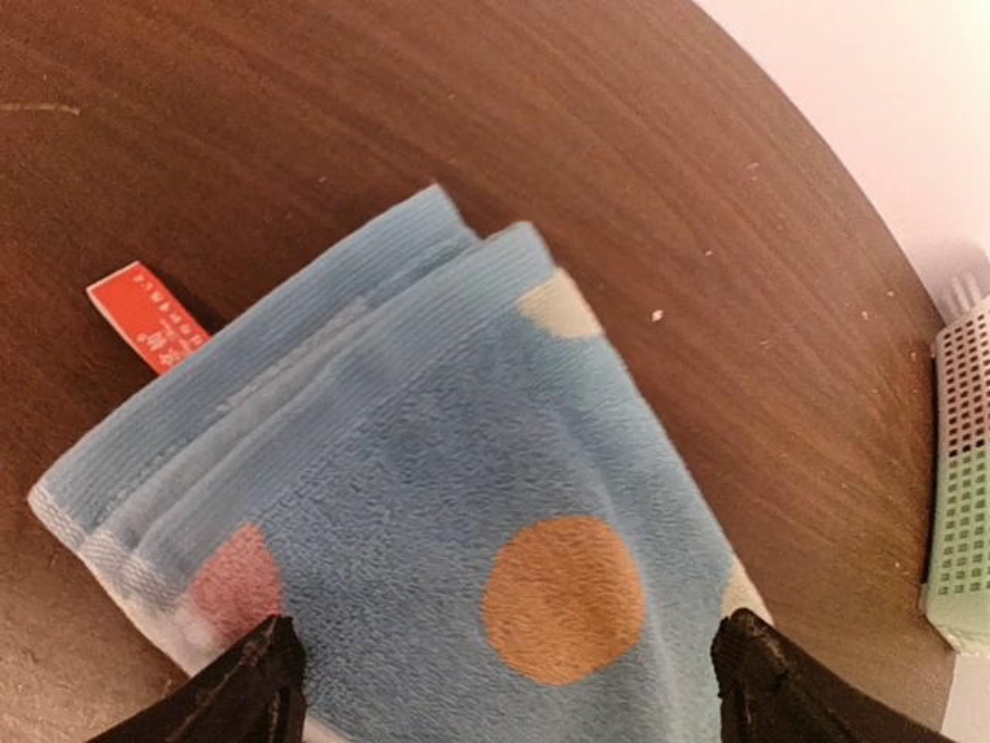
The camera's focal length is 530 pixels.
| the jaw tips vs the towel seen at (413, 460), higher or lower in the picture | Lower. |
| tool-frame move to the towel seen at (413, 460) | Left by 2.2 cm, up by 2.0 cm and forward by 3.7 cm. |
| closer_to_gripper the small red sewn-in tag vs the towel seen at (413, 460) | The towel. |
